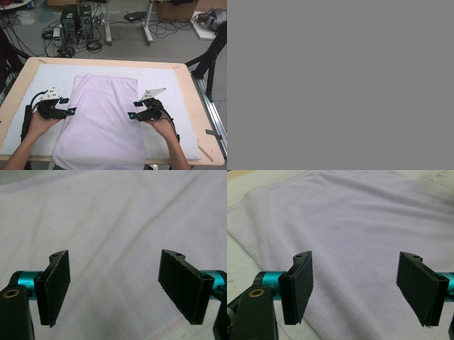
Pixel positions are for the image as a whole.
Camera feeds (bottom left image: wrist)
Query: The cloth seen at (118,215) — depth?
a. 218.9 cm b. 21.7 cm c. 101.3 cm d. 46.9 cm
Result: b
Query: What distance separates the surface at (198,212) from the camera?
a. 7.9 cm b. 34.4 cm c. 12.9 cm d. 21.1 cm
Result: d
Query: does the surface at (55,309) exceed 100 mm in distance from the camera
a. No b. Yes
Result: a
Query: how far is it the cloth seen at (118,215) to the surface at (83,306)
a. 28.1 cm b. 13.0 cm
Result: b
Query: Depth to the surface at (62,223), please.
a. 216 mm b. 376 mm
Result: a
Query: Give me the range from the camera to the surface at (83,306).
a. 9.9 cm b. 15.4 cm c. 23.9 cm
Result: b
